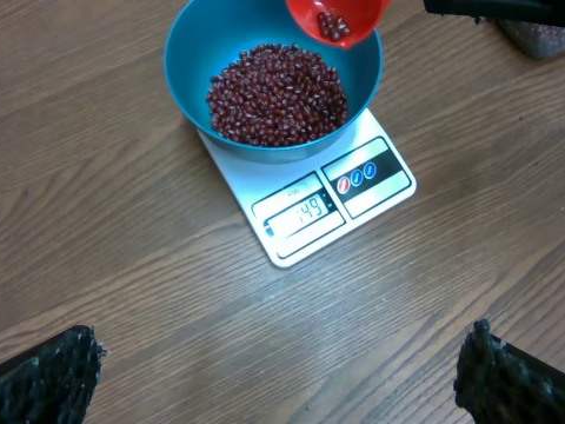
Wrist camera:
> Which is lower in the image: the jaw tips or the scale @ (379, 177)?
the jaw tips
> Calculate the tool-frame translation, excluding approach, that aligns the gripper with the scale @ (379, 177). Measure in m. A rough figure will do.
right 0.09 and down 0.05
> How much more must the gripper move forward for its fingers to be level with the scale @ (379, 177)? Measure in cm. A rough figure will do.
26
